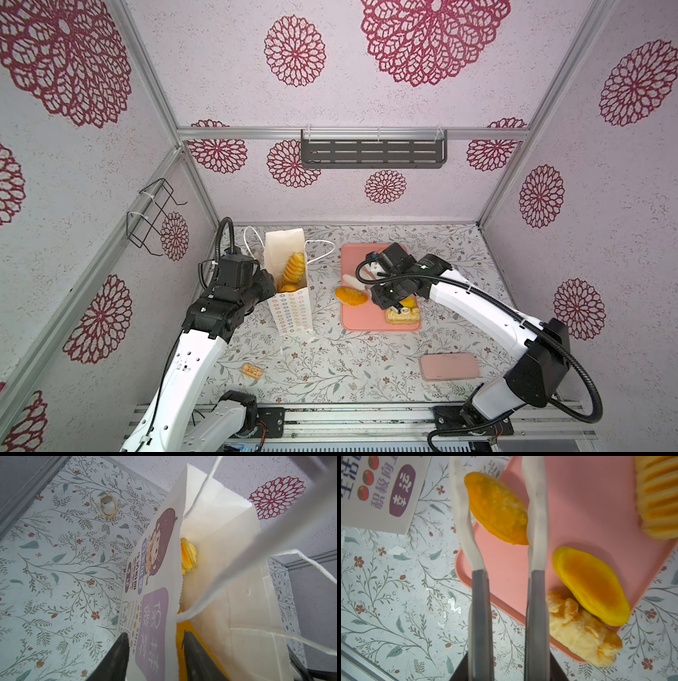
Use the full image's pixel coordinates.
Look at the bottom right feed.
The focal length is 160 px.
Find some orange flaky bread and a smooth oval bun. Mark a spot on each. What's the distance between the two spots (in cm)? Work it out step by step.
Orange flaky bread: at (497, 508), depth ≈ 19.9 cm
Smooth oval bun: at (591, 585), depth ≈ 21.1 cm
Gap in the image plane ≈ 15.3 cm
Depth gap = 21.1 − 19.9 = 1.2 cm
Straight-line distance = √(gap in the image plane² + depth gap²) = √(15.3² + 1.2²) = 15.3 cm
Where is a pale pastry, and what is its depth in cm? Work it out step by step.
Location: (584, 630)
Edges: (567, 647), (591, 614)
Size in pixels = √((591 − 567)² + (647 − 614)²) = 41 px
Actual size ≈ 5.2 cm
Distance = focal length × actual size ÷ size in pixels = 160 × 5.2 ÷ 41 = 20.3 cm
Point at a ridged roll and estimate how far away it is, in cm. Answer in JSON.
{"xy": [668, 481], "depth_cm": 20.3}
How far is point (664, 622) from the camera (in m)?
0.250
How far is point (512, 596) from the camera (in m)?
0.259
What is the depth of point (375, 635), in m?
0.280
